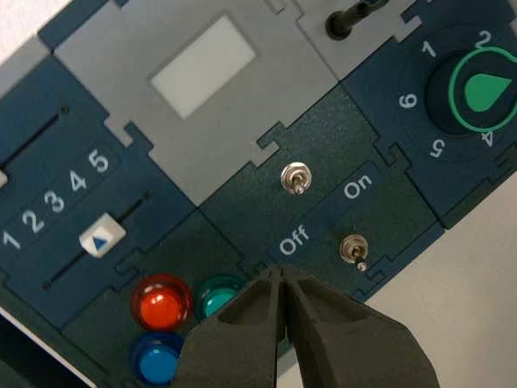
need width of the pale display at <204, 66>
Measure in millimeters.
26
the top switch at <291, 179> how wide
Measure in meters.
0.016
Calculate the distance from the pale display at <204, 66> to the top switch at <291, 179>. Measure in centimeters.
7.1
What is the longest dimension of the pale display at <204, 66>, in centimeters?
4.9
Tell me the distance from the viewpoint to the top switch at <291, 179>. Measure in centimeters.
20.2
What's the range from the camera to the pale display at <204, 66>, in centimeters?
18.7
